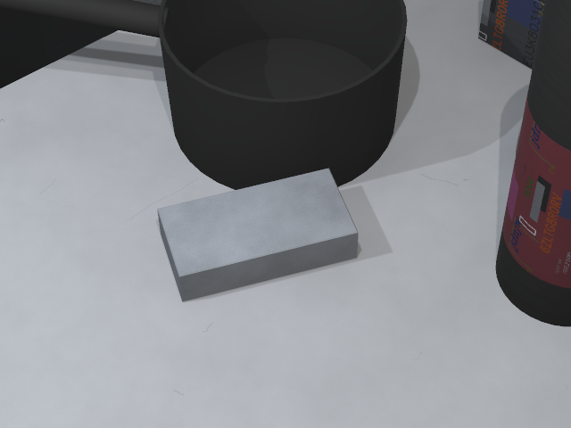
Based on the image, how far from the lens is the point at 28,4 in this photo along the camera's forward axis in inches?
33.53

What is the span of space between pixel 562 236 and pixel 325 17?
300mm

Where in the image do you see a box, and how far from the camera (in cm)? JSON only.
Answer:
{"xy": [257, 234], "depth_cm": 81.5}

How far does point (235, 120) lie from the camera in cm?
82.0

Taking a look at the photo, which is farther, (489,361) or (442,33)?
(442,33)

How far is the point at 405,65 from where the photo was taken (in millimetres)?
959

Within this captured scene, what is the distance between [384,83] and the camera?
833 mm

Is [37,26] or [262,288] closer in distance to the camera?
[262,288]

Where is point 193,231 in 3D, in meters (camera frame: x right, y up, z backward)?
(-0.060, -0.011, -0.817)

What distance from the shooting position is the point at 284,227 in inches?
32.20

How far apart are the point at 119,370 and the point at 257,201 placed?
0.145 m

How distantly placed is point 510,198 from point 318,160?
143mm

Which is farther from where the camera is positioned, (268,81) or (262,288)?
(268,81)

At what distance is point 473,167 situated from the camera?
2.917 feet

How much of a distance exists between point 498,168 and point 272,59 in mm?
196

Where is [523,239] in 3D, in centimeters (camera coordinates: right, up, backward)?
(14.5, -1.6, -76.4)

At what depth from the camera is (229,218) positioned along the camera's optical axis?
32.41 inches

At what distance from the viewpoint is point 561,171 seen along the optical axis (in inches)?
27.57
